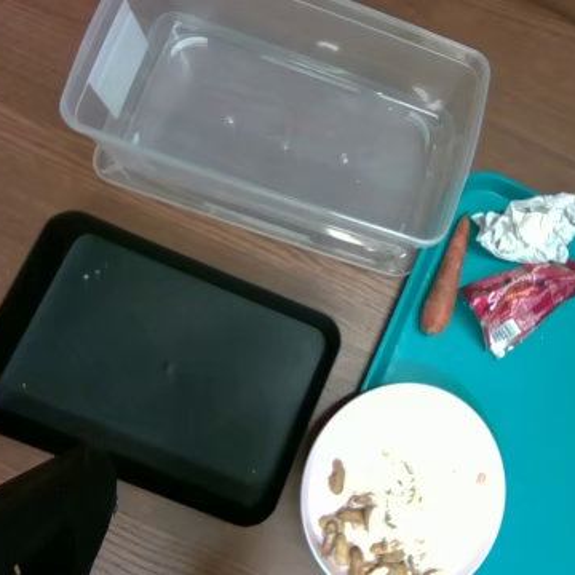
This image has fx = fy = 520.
The side of the gripper that the white plate at column 404, row 420 is on is the right.
